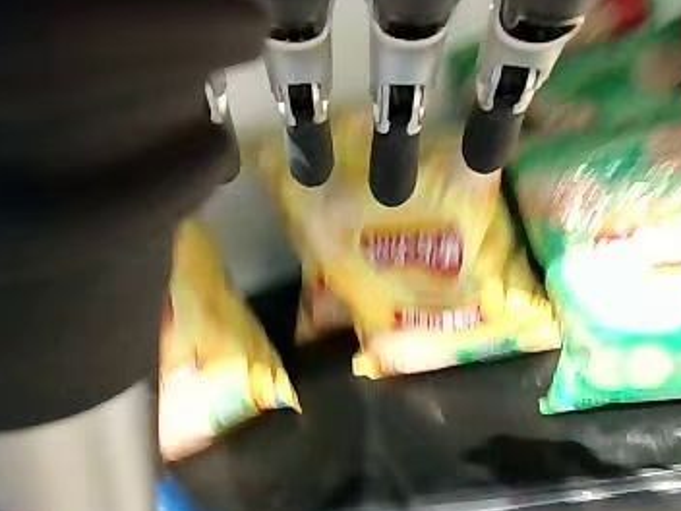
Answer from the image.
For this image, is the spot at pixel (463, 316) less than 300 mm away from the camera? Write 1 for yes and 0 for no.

0

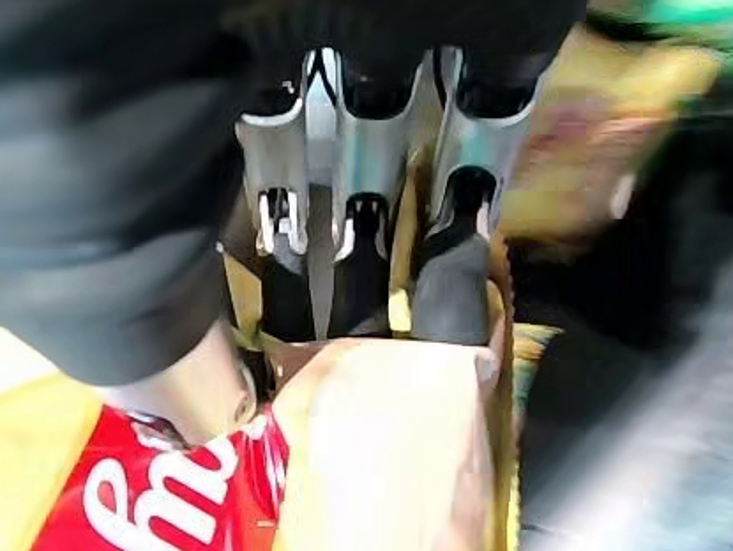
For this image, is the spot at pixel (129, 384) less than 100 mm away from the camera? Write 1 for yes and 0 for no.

1

